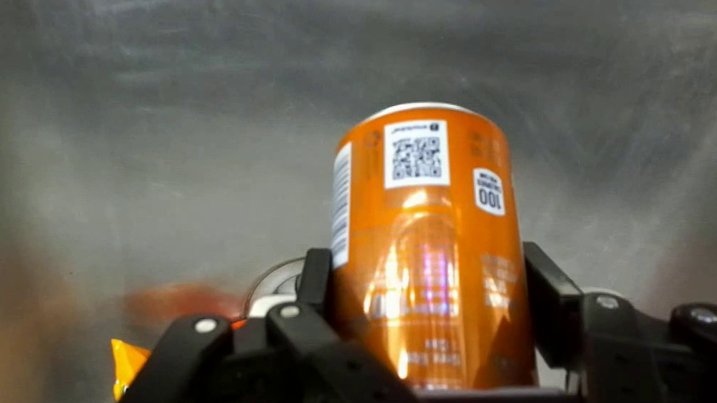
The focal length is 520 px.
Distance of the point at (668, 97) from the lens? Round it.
around 25 centimetres
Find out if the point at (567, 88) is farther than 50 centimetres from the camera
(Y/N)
N
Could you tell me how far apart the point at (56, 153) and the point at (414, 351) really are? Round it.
around 22 centimetres
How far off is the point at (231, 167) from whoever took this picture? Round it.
around 28 centimetres
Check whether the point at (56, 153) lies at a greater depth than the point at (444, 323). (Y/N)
Y
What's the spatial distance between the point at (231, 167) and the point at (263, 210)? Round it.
around 3 centimetres
